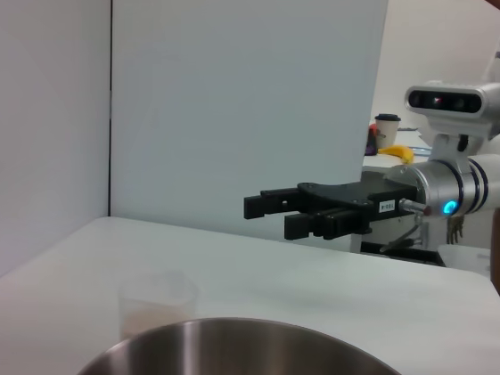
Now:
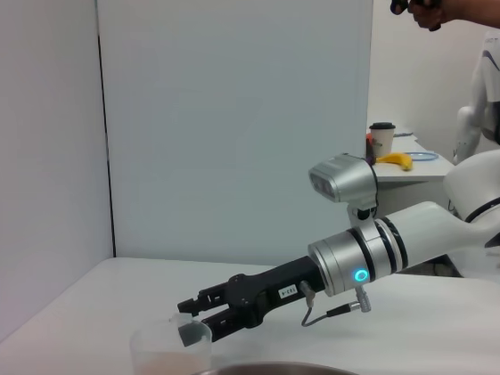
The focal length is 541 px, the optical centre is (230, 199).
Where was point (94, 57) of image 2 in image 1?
[106, 13]
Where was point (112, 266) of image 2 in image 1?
[108, 224]
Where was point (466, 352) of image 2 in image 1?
[444, 334]
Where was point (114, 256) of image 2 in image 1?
[109, 215]
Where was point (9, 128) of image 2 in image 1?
[15, 73]
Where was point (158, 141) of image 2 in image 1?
[162, 104]
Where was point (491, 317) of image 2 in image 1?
[473, 305]
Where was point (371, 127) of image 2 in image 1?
[376, 118]
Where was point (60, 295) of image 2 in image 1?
[52, 246]
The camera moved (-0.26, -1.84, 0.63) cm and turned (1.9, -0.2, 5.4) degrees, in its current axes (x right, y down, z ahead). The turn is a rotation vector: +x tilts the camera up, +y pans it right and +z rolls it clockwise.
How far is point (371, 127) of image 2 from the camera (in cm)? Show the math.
Match in image 1: (376, 118)
Lens distortion: small
With the camera's turn undone = (376, 118) rotated by (-1.9, 0.2, -5.4) degrees = (370, 123)
Disparity in y = 123 - 127 = -4 px, too small to triangulate
Estimated depth: about 206.7 cm
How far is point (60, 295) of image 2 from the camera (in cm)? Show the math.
Match in image 1: (52, 246)
Lens distortion: small
With the camera's turn undone = (52, 246) rotated by (-1.9, 0.2, -5.4) degrees = (59, 281)
Disparity in y = 281 - 295 = -14 px
Pixels from centre = 281 - 199 = 82 px
Depth = (focal length * move down - pixels from centre * move ahead) / disparity = (541 * (-1.84) - 82 * 0.63) / (-14) = (-995.44 - 51.66) / (-14) = -1047.1 / (-14) = 74.8 cm
